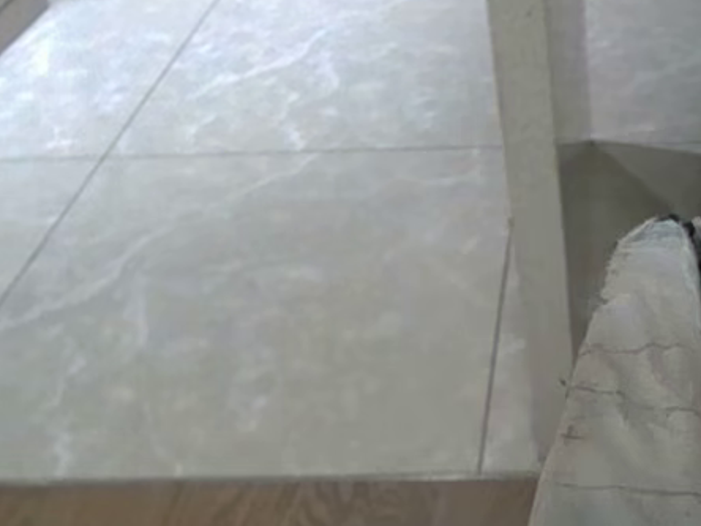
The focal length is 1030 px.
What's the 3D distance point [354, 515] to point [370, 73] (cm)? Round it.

Around 93 cm.

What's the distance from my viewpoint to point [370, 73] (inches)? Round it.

About 69 in from the camera.

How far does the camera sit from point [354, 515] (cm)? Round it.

Point [354, 515] sits about 100 cm away.

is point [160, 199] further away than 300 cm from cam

Nope.

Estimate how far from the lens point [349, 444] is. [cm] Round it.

Maybe 108 cm.

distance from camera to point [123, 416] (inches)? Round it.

46 in, roughly.

